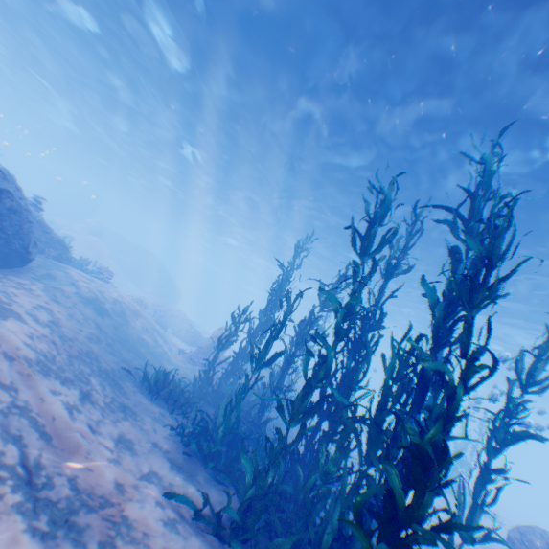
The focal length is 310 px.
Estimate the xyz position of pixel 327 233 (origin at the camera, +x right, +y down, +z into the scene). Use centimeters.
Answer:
(420, -324, 2441)

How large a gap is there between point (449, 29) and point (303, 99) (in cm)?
608

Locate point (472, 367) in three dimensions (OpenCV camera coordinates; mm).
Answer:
(2301, 1082, 3521)

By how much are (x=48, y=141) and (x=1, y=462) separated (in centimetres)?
5322

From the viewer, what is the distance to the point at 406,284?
25495mm

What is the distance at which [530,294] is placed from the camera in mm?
17887

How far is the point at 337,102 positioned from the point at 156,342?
13.2m

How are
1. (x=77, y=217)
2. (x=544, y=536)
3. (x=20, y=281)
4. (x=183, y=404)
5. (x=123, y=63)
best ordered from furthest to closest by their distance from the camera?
(x=77, y=217) → (x=123, y=63) → (x=544, y=536) → (x=20, y=281) → (x=183, y=404)

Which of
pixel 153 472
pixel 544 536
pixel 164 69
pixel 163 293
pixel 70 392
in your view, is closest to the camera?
pixel 153 472

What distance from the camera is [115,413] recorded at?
635 cm

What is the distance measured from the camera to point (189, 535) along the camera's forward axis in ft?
14.2

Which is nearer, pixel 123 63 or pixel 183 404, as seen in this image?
pixel 183 404

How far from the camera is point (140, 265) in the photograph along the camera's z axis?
42096mm

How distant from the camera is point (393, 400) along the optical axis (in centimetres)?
484

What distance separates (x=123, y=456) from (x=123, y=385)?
2.94 metres

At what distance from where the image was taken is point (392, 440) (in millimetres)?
4374

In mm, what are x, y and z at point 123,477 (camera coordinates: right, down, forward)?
(-2355, 3168, 4718)

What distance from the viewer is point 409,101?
11.0m

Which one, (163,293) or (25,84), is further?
(163,293)

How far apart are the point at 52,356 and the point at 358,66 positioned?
12476 mm

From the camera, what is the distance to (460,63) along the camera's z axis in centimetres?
918

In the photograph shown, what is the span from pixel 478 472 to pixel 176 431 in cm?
616

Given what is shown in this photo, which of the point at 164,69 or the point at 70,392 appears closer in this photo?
the point at 70,392
